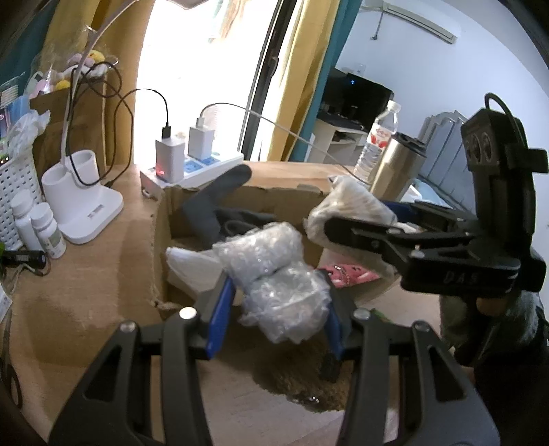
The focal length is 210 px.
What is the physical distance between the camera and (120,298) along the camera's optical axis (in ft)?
0.496

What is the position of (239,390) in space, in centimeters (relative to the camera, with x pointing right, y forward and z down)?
(-2.7, 12.6, 13.4)

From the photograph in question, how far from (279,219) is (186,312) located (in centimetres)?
18.7

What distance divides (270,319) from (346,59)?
2267mm

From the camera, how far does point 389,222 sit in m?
0.160

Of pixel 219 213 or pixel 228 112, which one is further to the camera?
pixel 228 112

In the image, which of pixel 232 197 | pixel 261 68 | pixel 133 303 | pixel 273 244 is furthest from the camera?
pixel 261 68

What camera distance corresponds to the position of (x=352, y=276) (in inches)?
7.51

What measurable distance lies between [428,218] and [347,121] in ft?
4.998

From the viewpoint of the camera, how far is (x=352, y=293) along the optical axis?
0.173 metres

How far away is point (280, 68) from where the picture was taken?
849 millimetres

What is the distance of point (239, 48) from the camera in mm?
1059

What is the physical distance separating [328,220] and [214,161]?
0.855 ft

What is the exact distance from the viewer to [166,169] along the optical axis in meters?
0.253

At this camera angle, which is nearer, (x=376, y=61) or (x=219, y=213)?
(x=219, y=213)

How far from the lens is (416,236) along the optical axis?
0.320 ft

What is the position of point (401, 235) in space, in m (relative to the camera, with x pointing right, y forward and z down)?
(0.071, 0.101, 0.008)

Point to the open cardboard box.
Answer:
(161, 240)
